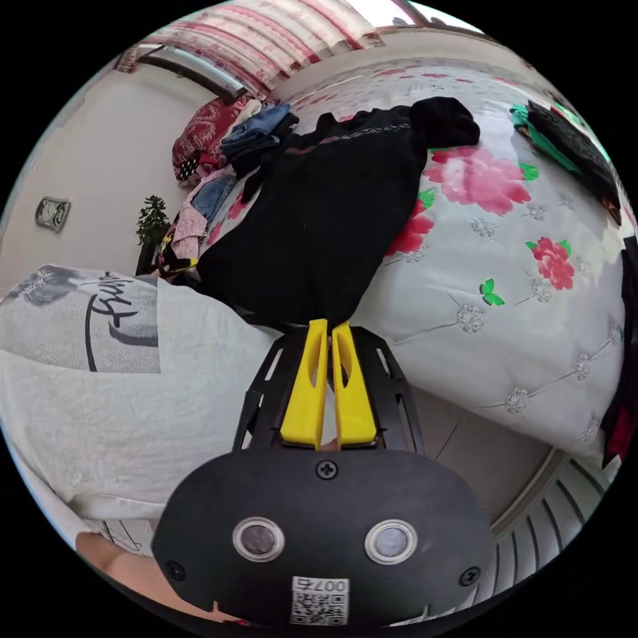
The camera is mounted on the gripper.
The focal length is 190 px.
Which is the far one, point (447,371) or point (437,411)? Point (437,411).
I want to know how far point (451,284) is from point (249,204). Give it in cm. About 71.2 cm.
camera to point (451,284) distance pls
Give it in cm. About 21.3 cm.
